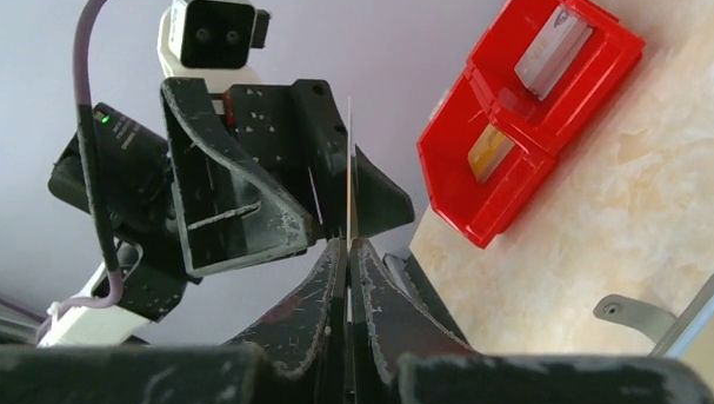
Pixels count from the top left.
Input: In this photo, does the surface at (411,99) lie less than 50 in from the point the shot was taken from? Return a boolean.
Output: true
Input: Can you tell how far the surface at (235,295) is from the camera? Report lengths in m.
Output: Looks like 0.823 m.
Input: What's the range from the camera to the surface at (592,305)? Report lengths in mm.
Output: The camera is 395 mm from the surface at (592,305).
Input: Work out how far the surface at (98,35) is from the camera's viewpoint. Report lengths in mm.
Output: The depth is 675 mm.
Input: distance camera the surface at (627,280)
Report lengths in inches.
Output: I'd estimate 14.6 in.
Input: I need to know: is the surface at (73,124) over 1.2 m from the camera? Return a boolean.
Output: false
